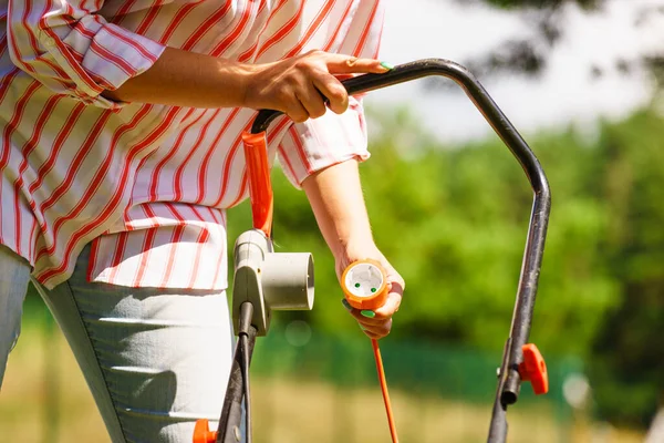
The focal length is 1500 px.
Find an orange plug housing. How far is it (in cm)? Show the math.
Position in the image: (365, 299)
Edges: (352, 263), (375, 309)
Span in pixels = sqrt((375 - 352)**2 + (309 - 263)**2) = 51 px
Physical span ~ 6.5 cm
Depth = focal length * physical span / span in pixels = 1500 * 6.5 / 51 = 191.2 cm
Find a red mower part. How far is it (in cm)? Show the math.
Position in the image: (535, 369)
Edges: (527, 344), (541, 393)
Span in pixels = sqrt((541 - 527)**2 + (393 - 344)**2) = 51 px
Physical span ~ 5.6 cm
Depth = focal length * physical span / span in pixels = 1500 * 5.6 / 51 = 164.7 cm
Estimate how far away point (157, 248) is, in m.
1.952
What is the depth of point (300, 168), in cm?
210.3
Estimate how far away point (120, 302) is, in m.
1.918
